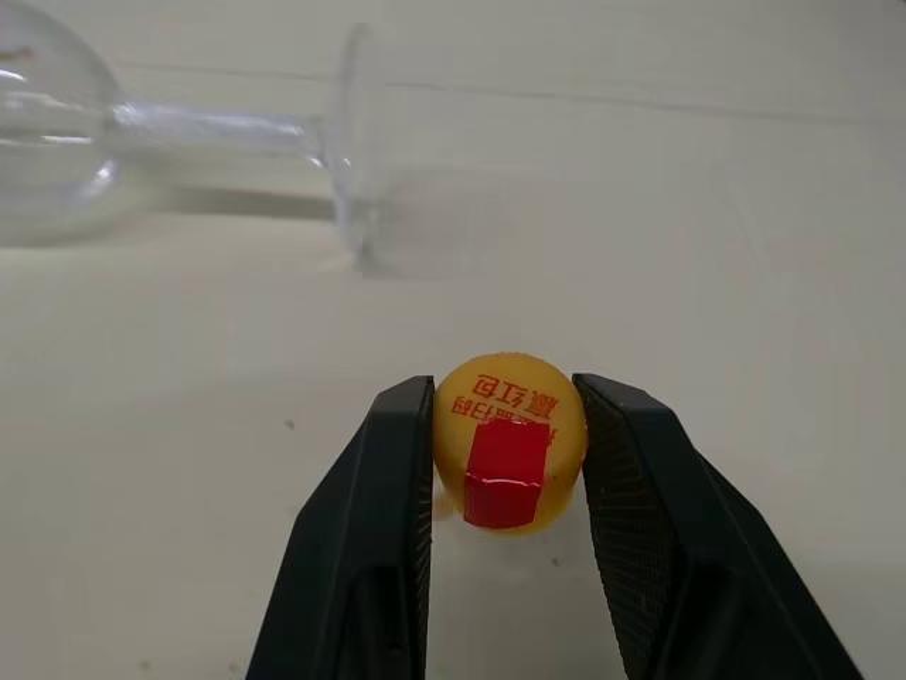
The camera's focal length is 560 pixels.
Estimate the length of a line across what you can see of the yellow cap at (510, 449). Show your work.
Real size ~ 3.0 cm
Opposite edges: (510, 353), (510, 530)
Apparent size = 530 - 353 = 177 px
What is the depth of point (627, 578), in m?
0.073
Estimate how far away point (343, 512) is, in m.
0.066
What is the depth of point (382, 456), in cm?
7.2
